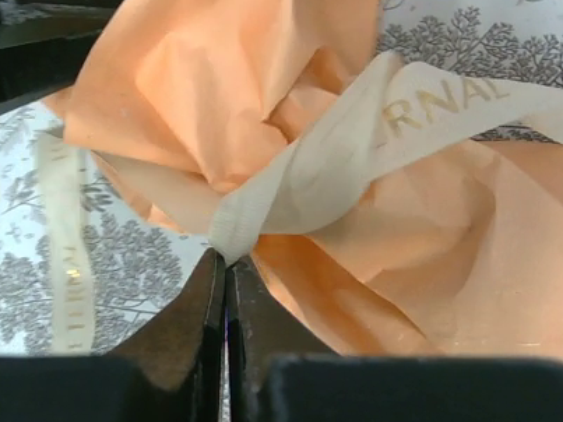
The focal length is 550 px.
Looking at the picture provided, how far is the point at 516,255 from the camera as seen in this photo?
0.596 ft

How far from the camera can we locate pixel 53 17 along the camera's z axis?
0.175 meters

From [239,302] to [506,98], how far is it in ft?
0.382

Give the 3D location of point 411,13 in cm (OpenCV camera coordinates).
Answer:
(5.1, -7.8, 21.8)

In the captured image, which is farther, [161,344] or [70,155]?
[70,155]

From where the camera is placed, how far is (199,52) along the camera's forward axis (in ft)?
0.556

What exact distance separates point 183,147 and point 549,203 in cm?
11.9

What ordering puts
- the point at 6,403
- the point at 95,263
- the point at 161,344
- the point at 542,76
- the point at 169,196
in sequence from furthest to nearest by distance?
the point at 95,263
the point at 542,76
the point at 169,196
the point at 161,344
the point at 6,403

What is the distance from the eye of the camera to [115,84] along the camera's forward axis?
0.573 feet

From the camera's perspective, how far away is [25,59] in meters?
0.229

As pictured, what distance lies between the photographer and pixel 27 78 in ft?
0.752

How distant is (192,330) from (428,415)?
61 mm

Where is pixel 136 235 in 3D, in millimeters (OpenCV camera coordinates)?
(-77, 13, 284)

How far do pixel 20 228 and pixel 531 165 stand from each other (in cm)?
27.7

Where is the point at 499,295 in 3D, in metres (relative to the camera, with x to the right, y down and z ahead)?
(0.069, 0.027, 0.182)

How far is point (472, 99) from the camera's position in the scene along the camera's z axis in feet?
0.560

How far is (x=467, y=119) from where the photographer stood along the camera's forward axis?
168 mm

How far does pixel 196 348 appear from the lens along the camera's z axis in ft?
0.266

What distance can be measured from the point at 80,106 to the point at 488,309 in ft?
0.483

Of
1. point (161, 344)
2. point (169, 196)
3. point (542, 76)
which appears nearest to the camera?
point (161, 344)

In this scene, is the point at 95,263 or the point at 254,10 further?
the point at 95,263
